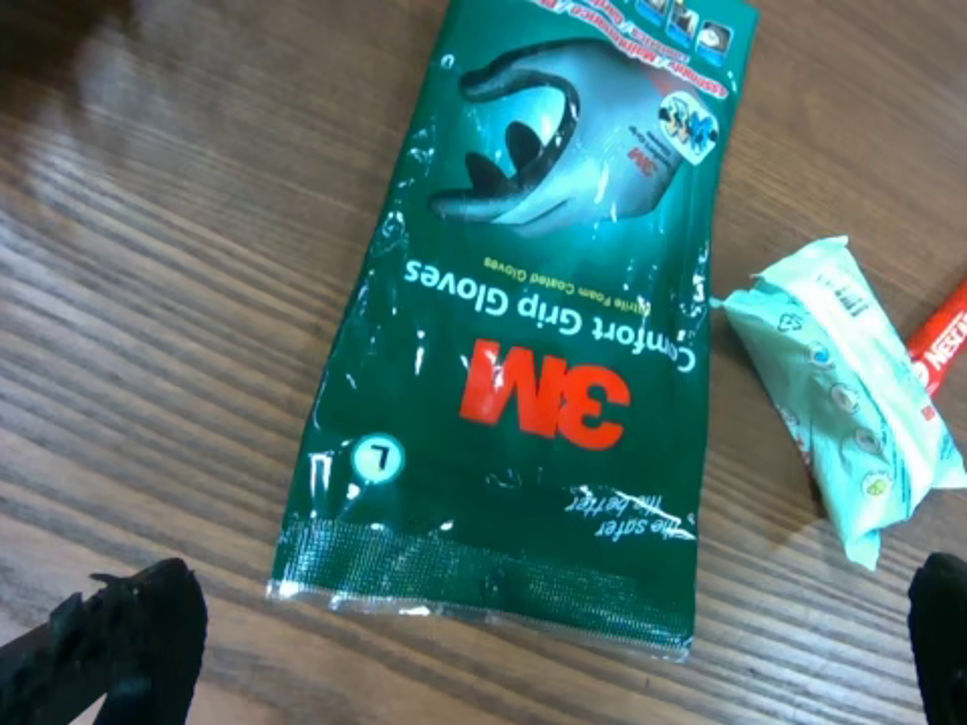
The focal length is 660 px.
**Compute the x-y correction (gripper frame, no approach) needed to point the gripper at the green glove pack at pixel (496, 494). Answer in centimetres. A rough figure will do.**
left by 2 cm / down by 6 cm

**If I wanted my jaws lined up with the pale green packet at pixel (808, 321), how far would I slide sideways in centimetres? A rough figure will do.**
right by 9 cm

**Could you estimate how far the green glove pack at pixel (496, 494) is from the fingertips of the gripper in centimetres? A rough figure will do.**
around 12 cm

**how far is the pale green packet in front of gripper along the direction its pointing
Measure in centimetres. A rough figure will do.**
around 17 cm

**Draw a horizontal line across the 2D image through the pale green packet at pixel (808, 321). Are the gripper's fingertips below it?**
yes

